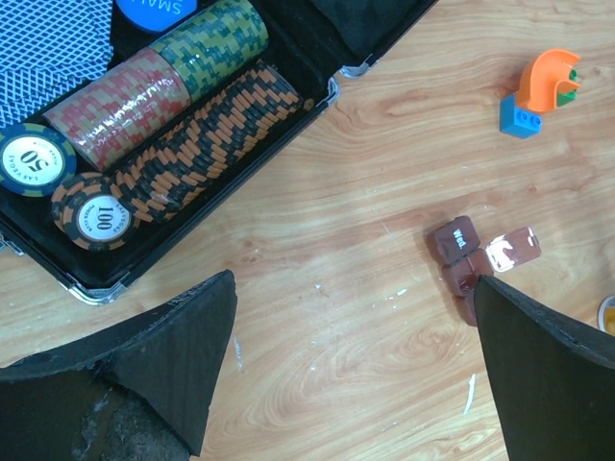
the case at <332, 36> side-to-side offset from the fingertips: 0.7 inches left
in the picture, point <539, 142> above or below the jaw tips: above
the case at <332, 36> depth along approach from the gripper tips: 8.1 inches
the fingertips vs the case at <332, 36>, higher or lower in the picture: lower
